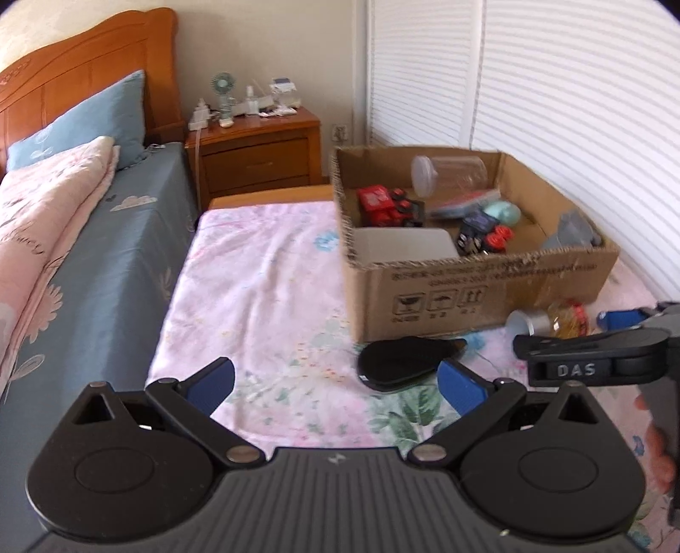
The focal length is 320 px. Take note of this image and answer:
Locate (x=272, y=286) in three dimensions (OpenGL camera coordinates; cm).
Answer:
(-5.9, -0.1, -28.9)

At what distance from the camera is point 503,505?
0.040 metres

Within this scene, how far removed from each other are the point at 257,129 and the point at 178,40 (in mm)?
635

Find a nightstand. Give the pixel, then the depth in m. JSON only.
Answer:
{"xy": [254, 149], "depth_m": 0.990}

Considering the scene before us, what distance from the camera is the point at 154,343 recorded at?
47.7cm

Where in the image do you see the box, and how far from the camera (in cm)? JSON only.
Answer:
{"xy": [467, 289], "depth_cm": 20.5}

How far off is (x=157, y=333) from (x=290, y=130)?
80.4 centimetres

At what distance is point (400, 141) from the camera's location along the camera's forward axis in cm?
115.6

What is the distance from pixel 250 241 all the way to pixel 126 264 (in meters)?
0.302

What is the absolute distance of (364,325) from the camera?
21.8cm

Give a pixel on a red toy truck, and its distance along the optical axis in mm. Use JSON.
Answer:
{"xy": [382, 206], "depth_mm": 297}

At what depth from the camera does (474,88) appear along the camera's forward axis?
25.08 inches

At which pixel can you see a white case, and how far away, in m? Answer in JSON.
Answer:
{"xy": [404, 246], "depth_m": 0.234}

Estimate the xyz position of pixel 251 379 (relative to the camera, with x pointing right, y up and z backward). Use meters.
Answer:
(-0.061, -0.068, -0.217)

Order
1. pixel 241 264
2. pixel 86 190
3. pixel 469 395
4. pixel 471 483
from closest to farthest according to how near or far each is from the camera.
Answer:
pixel 471 483 → pixel 469 395 → pixel 241 264 → pixel 86 190

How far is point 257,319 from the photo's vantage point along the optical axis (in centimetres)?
26.0

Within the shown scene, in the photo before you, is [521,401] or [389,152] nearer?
[521,401]

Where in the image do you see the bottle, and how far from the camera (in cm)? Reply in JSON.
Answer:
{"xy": [552, 320], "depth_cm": 19.4}

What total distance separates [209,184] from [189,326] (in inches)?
36.26

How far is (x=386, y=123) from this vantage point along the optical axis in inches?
48.34

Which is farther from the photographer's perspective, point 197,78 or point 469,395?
point 197,78

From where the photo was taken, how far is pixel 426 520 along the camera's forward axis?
0.134 feet

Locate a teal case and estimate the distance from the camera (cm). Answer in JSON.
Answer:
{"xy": [503, 212], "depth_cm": 30.5}
